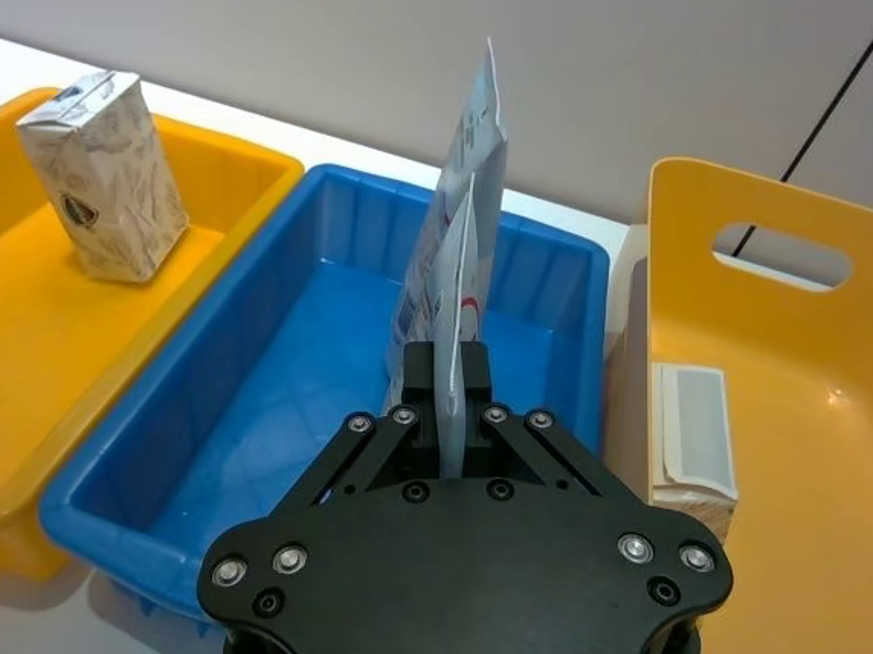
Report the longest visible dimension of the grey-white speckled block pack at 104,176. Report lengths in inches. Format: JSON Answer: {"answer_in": 4.1}
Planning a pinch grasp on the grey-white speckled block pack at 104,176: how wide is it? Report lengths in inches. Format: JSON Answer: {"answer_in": 2.5}
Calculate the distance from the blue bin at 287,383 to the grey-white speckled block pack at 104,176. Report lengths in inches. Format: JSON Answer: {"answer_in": 5.4}
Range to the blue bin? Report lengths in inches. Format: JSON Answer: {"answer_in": 12.4}
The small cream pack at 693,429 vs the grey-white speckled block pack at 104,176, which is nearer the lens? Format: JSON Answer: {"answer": "small cream pack"}
